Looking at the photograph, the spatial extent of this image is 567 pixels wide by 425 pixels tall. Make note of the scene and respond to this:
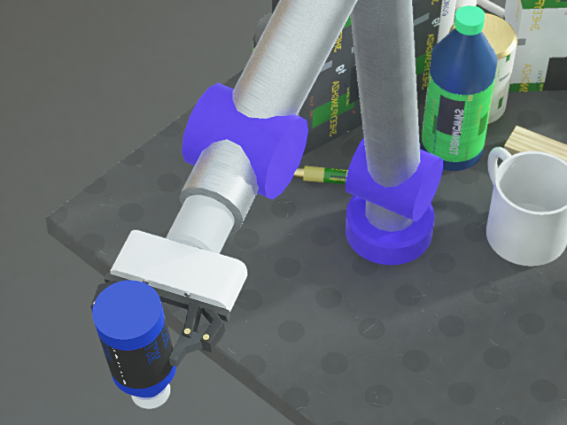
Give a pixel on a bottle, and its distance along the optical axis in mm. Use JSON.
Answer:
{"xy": [460, 92], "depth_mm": 1639}

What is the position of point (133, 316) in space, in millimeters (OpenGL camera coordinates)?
(-105, -73, -1105)

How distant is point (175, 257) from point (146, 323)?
9.8 cm

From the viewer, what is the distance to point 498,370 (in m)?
1.56

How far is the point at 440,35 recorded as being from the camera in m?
1.82

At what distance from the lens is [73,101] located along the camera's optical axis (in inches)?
104.46

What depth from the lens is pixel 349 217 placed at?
1.64m

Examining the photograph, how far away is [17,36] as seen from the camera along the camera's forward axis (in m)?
2.75

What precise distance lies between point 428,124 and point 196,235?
57.1 cm

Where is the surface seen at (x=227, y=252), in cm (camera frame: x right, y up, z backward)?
(-5.9, -4.2, -165.3)

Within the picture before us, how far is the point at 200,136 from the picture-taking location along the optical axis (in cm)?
123.8

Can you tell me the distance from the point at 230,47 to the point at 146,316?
5.503 ft

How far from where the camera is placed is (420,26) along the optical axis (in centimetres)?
171.4

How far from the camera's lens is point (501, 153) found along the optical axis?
1.65 metres

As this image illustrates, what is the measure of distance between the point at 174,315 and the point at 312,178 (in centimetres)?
22.7

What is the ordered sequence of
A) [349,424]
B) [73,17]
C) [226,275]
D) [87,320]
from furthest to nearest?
[73,17] → [87,320] → [349,424] → [226,275]

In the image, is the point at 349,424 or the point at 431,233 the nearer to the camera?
the point at 349,424

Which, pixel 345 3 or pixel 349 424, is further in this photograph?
pixel 349 424
